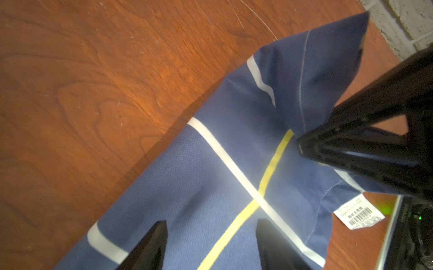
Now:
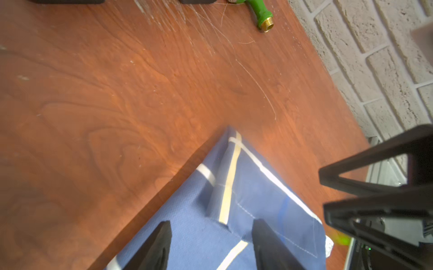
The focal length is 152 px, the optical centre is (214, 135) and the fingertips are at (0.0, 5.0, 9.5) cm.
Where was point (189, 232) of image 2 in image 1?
[183, 196]
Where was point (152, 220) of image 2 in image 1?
[137, 181]
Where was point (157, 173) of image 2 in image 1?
[143, 132]
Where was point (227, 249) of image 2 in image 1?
[232, 214]
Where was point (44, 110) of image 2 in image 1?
[4, 63]
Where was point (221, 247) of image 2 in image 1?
[224, 213]
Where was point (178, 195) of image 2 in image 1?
[166, 153]
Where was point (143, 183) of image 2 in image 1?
[127, 144]
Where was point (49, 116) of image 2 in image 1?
[11, 71]
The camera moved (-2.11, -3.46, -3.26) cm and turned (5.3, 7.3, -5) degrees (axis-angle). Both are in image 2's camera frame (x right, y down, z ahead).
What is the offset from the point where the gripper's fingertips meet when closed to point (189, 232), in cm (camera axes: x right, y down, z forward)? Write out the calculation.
In image 1: (183, 196)
Lens distortion: small
Without the rotation = (183, 196) rotated by (-5.3, -7.3, 5) degrees = (154, 212)
Parallax in x = 154 − 189 = -35 px
Pixels from centre = 154 − 214 = -60 px
Depth = (focal length × move right − pixels from centre × move ahead) ÷ parallax = (152 × (-2.11) − (-60) × (-3.26)) ÷ (-35) = (-320.72 − 195.6) ÷ (-35) = -516.32 ÷ (-35) = 14.8 cm
Right of the camera ≈ -2.4 cm
Down from the camera ≈ 8.9 cm
Offset = (right, down, depth) − fingertips = (-2.4, 8.9, 14.8) − (0.0, 5.0, 9.5) = (-2.4, 3.9, 5.3) cm
Between the fingers? no
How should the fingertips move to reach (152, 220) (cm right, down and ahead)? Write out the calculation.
In image 1: (137, 181)
Lens distortion: small
Without the rotation = (137, 181) rotated by (-5.3, -7.3, 5) degrees = (103, 193)
Parallax in x = 103 − 152 = -49 px
Pixels from centre = 103 − 214 = -111 px
Depth = (focal length × move right − pixels from centre × move ahead) ÷ parallax = (152 × (-2.11) − (-111) × (-3.26)) ÷ (-49) = (-320.72 − 361.86) ÷ (-49) = -682.58 ÷ (-49) = 13.9 cm
Right of the camera ≈ -5.7 cm
Down from the camera ≈ 7.3 cm
Offset = (right, down, depth) − fingertips = (-5.7, 7.3, 13.9) − (0.0, 5.0, 9.5) = (-5.7, 2.3, 4.4) cm
Between the fingers? no
